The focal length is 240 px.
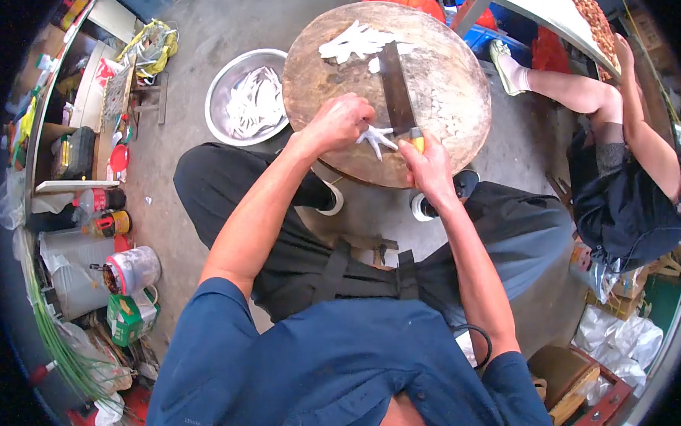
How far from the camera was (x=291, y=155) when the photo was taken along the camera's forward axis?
30.8cm

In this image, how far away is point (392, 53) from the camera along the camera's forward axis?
0.333m

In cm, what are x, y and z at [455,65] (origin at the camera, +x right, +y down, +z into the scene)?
(26.1, -34.1, 41.5)

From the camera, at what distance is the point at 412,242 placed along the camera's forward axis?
77.4 cm

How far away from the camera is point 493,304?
0.867 ft

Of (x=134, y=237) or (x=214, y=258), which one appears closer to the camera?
(x=214, y=258)

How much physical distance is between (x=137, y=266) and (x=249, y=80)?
82.4cm

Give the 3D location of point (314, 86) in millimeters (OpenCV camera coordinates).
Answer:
(-52, -252, 419)

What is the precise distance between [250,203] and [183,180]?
12.5 centimetres

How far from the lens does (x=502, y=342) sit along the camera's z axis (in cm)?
23.4

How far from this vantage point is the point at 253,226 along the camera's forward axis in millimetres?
288

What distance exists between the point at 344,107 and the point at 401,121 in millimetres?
121

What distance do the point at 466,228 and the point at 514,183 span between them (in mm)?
710

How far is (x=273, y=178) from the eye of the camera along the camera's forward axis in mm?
301

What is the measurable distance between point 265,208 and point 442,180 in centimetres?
24.9

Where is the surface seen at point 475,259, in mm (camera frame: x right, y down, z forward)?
(190, 66, 288)

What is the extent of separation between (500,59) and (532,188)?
0.556 m

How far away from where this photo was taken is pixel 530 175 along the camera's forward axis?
75.9cm

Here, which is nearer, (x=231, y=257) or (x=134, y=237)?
(x=231, y=257)

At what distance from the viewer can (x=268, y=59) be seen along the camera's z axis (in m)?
0.699
